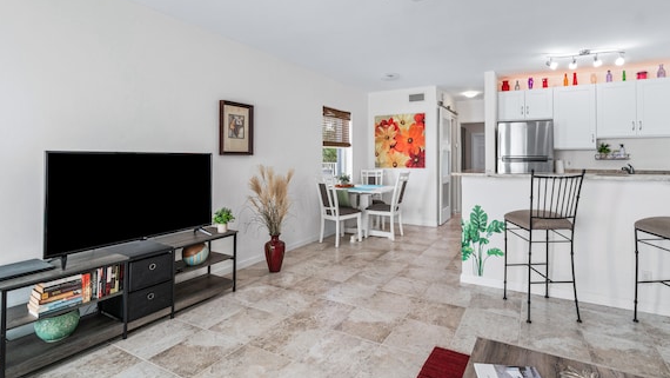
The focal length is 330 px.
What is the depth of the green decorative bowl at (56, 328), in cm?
207.0
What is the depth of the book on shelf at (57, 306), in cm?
199.6
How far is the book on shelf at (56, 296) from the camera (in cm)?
201.4
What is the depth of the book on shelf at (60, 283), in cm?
202.1
